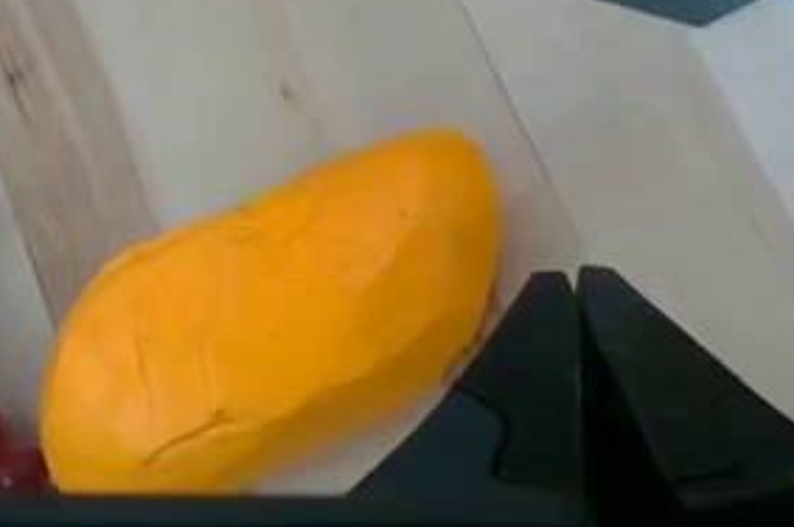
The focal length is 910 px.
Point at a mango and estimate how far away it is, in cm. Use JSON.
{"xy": [267, 329], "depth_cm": 17.4}
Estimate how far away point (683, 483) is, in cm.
6.3
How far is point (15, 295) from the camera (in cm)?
23.7
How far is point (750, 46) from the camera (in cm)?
20.6
